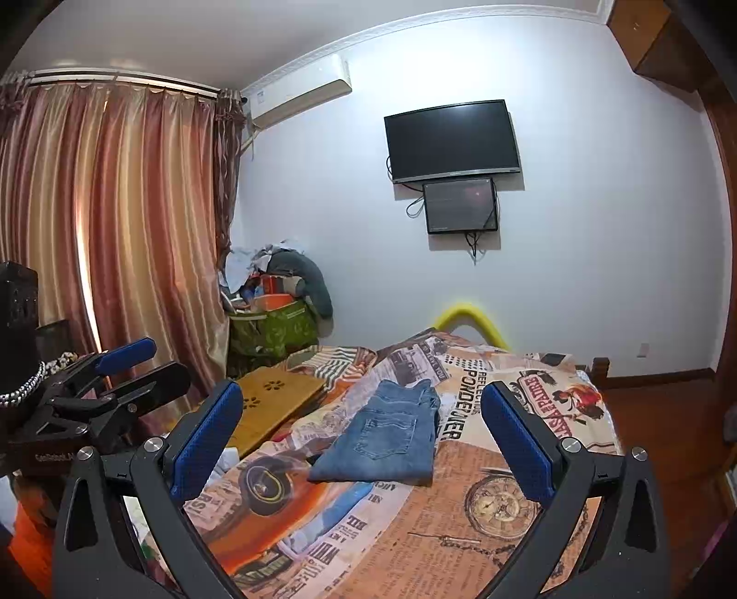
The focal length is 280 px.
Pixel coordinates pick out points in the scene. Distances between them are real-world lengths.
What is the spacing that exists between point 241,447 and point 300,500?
31.0cm

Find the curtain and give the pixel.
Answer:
(115, 231)

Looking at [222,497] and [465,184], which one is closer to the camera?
[222,497]

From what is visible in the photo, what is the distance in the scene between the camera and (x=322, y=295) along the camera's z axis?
1.876 m

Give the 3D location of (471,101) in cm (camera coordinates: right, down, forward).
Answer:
(64.7, -120.0, 124.2)

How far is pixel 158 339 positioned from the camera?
136.7 cm

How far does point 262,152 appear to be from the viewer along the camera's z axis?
6.447 ft

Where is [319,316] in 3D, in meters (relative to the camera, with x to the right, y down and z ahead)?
(-0.289, 0.068, 1.987)

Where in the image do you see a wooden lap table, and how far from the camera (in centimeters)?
(272, 401), 87.3 centimeters

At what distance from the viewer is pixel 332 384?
3.553 ft

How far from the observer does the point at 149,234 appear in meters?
1.365

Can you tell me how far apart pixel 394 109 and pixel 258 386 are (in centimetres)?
170.7

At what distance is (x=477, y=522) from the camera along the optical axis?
0.306 meters

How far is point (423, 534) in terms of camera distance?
29.4 cm

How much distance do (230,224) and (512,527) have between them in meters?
2.429

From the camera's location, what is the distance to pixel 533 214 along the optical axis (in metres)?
1.286

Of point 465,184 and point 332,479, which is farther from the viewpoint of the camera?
point 465,184

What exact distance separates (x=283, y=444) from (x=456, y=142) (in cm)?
158.5

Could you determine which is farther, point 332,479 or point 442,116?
point 442,116
